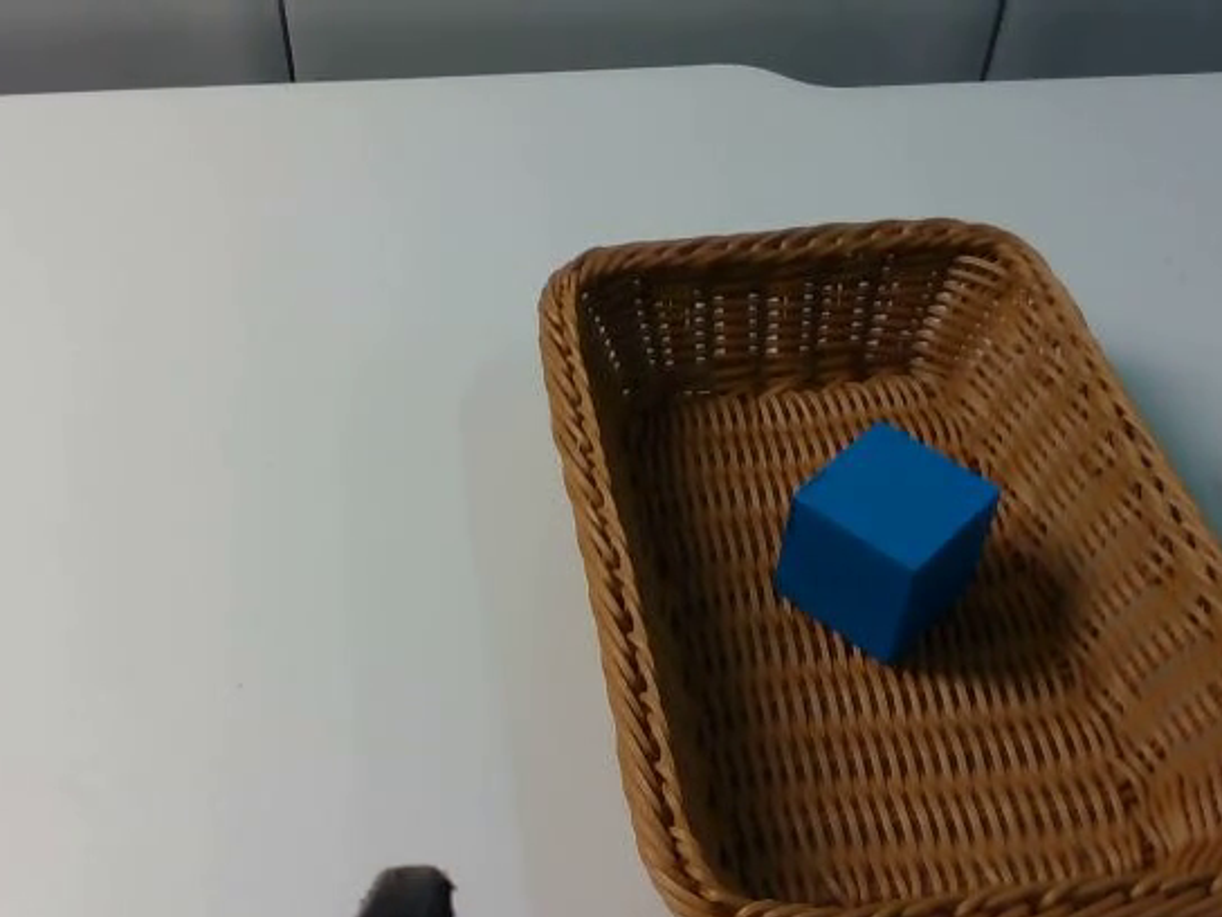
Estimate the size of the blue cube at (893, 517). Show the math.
True span: about 7.1 cm
Edge pixels: (828, 628), (935, 449)
Span in pixels = sqrt((935 - 828)^2 + (628 - 449)^2) = 209 px
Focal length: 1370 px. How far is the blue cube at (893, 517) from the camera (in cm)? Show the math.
Depth = focal length * true span / span in pixels = 1370 * 7.1 / 209 = 46.5 cm
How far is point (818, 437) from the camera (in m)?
0.553
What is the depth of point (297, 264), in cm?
64.9
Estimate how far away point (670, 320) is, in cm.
55.2
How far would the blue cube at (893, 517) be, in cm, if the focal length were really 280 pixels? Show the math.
Depth = focal length * true span / span in pixels = 280 * 7.1 / 209 = 9.5 cm
